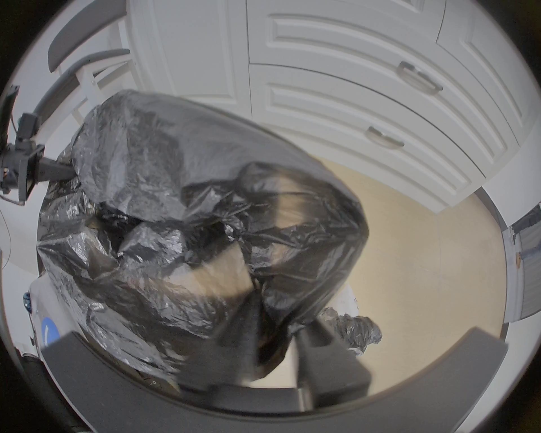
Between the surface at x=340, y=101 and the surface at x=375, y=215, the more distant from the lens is the surface at x=375, y=215.
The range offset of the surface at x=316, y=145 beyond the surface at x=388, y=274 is 5 inches.
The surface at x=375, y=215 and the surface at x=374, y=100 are 12 inches apart.
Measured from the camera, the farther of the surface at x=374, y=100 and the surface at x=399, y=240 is the surface at x=399, y=240.
